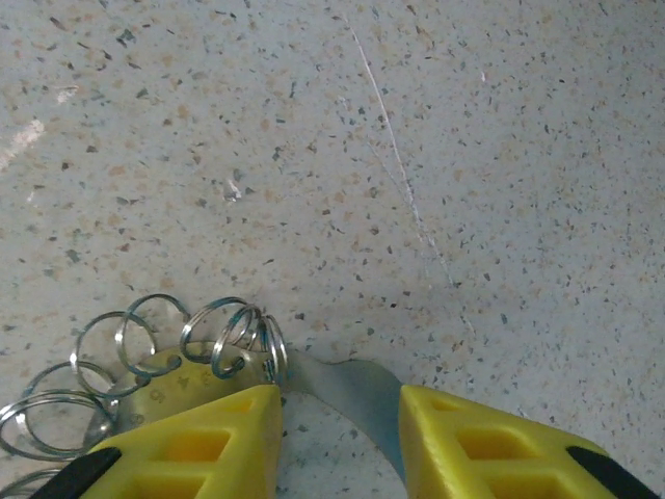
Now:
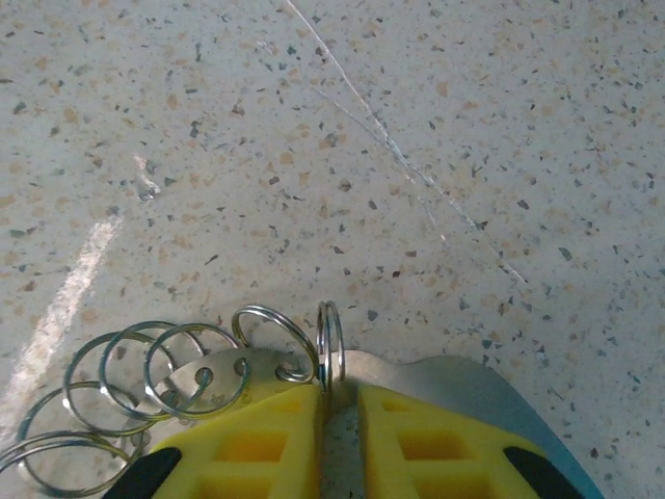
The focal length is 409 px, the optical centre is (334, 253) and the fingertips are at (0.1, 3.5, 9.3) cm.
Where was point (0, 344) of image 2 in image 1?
[94, 289]
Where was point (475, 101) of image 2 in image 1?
[476, 191]
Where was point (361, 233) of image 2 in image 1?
[377, 269]
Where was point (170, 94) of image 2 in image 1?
[264, 118]
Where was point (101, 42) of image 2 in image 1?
[219, 56]
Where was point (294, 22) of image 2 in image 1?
[368, 88]
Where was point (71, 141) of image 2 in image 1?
[179, 135]
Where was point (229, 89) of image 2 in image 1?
[309, 128]
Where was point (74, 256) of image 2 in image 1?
[164, 231]
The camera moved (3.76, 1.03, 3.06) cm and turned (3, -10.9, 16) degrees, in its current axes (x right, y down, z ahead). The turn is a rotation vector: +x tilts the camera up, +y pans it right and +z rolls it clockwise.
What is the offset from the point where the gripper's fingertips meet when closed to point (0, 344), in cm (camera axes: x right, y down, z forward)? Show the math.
Same point in image 1: (94, 289)
Lens distortion: small
With the camera's turn undone = (94, 289) rotated by (-3, 10.9, -16) degrees = (207, 357)
Shift in x = 207 - 0 = 207 px
Pixels from centre = 207 - 334 = -127 px
Depth = (focal length · move right - pixels from centre · move ahead) / shift = (409 · 3.76 - (-127) · 3.06) / 207 = (1537.84 - (-388.62)) / 207 = 1926.46 / 207 = 9.3 cm
Right of the camera = (x - centre x) · depth / focal length = (0 - 334) · 9.3 / 409 = -7.6 cm
Down from the camera = (y - centre y) · depth / focal length = (344 - 253) · 9.3 / 409 = 2.1 cm
From the fingertips = (right, down, depth) - fingertips = (-7.6, 2.1, 9.3) - (0.1, 3.5, 9.3) = (-7.7, -1.4, 0.0) cm
Would closing now pinch that exact spot? no
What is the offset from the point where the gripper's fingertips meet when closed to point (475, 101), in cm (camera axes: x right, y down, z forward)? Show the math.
Same point in image 1: (476, 191)
Lens distortion: small
With the camera's turn undone = (476, 191) rotated by (-3, 10.9, -16) degrees = (545, 157)
Shift in x = 545 - 475 = 70 px
Pixels from centre = 545 - 334 = 211 px
Depth = (focal length · move right - pixels from centre · move ahead) / shift = (409 · 3.76 - 211 · 3.06) / 70 = (1537.84 - 645.66) / 70 = 892.18 / 70 = 12.7 cm
Right of the camera = (x - centre x) · depth / focal length = (475 - 334) · 12.7 / 409 = 4.4 cm
Down from the camera = (y - centre y) · depth / focal length = (101 - 253) · 12.7 / 409 = -4.7 cm
From the fingertips = (right, down, depth) - fingertips = (4.4, -4.7, 12.7) - (0.1, 3.5, 9.3) = (4.3, -8.2, 3.4) cm
Would closing now pinch that exact spot? no
